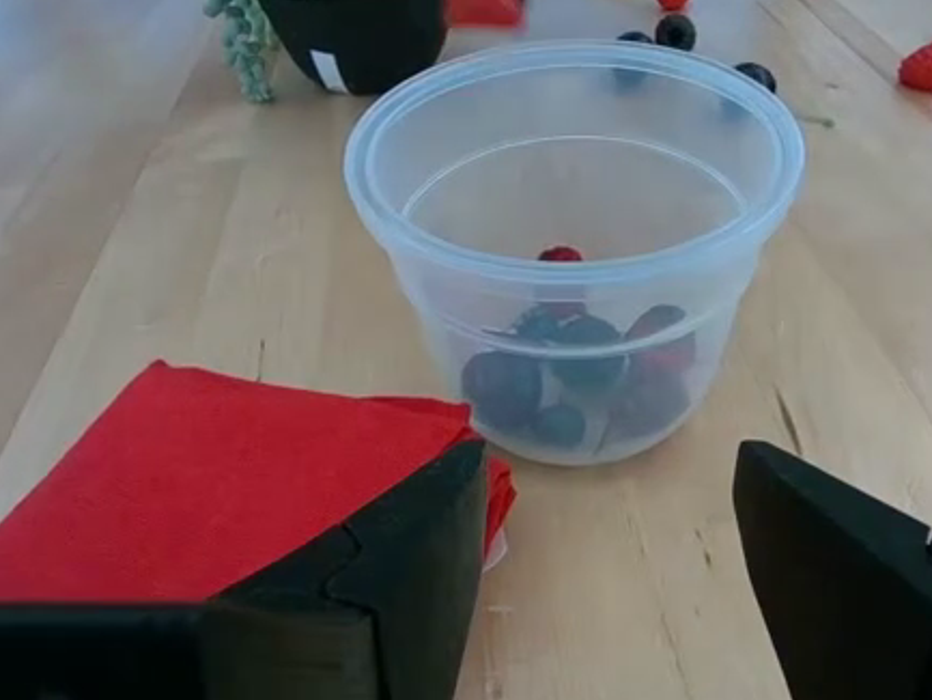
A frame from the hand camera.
Prompt: Q: Based on the wrist camera image, which vertical direction must the end effector shift to point directly at the red napkin located at 203,477?
Response: Go down.

Prompt: sideways offset the red napkin located at 203,477 vs gripper
(in mm)
Response: Around 93 mm left.

Prompt: How far in front of the end effector tip, along its axis, is the red napkin located at 203,477 (mm)?
Response: 47 mm in the pointing direction.

